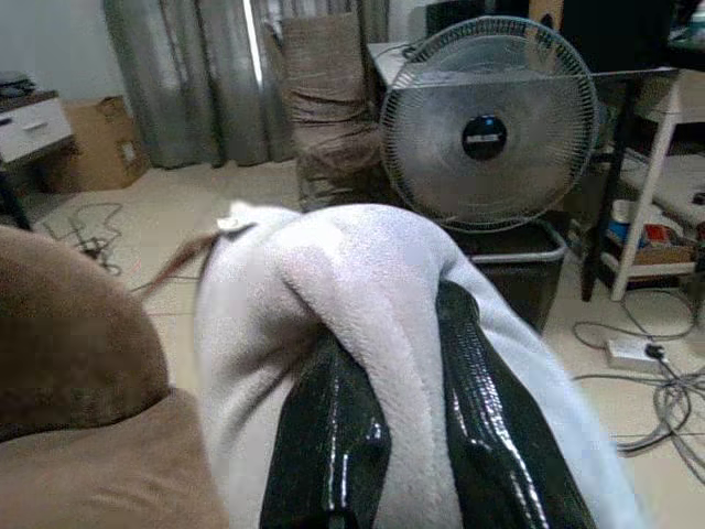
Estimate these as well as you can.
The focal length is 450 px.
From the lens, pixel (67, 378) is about 60.4 centimeters away.
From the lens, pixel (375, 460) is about 5.9 centimeters away.
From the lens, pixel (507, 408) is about 6.1 centimeters away.
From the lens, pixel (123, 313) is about 62.2 centimeters away.
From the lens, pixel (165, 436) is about 63.9 centimeters away.
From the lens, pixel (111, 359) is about 61.8 centimeters away.
